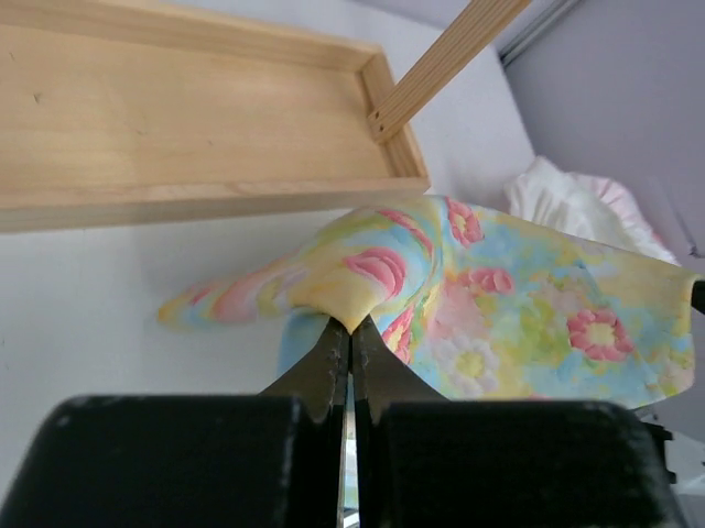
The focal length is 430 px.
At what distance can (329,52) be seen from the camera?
60.0 cm

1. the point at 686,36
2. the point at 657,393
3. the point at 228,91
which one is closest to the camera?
the point at 657,393

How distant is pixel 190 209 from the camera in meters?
0.43

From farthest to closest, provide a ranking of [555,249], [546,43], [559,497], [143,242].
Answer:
1. [546,43]
2. [143,242]
3. [555,249]
4. [559,497]

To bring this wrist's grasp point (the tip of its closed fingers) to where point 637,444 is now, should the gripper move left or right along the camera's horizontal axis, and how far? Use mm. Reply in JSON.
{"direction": "right", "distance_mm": 23}

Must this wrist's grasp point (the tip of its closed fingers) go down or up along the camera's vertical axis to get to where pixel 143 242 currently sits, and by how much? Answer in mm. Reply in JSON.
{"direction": "up", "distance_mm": 37}

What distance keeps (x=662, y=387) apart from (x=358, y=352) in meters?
0.31

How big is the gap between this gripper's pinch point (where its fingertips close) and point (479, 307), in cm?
19.1

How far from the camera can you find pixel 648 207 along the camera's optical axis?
2.486 ft

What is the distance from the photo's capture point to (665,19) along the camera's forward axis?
28.21 inches

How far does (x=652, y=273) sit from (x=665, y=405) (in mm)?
591

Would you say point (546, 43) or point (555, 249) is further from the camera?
point (546, 43)

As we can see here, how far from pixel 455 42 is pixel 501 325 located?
344 mm

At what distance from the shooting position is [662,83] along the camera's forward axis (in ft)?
2.38

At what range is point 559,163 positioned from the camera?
89.2 cm

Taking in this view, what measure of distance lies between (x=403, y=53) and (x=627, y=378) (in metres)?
0.64

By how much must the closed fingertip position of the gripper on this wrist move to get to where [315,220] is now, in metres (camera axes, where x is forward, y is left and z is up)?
(0.383, 0.043, 0.070)

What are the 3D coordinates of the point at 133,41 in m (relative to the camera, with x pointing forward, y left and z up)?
(0.481, 0.246, 0.250)

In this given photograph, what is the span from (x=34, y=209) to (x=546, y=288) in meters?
0.42

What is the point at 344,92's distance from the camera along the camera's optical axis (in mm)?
631

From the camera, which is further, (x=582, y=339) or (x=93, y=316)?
(x=93, y=316)

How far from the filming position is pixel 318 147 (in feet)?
1.87

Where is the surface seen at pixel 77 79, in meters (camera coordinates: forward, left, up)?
(0.437, 0.281, 0.188)

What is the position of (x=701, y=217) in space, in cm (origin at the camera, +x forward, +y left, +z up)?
(69.4, -57.9, 7.4)

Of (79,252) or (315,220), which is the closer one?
(79,252)

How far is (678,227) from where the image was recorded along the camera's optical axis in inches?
28.44

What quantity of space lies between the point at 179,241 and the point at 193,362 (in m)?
0.12
